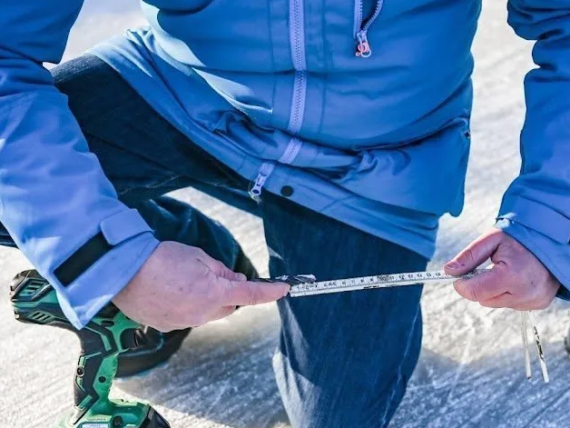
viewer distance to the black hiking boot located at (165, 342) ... 57.0 in
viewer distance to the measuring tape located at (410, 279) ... 49.5 in
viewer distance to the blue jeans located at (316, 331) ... 53.3 in
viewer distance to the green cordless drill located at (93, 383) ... 52.3 in
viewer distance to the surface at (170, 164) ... 52.7 in
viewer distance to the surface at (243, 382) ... 57.1 in
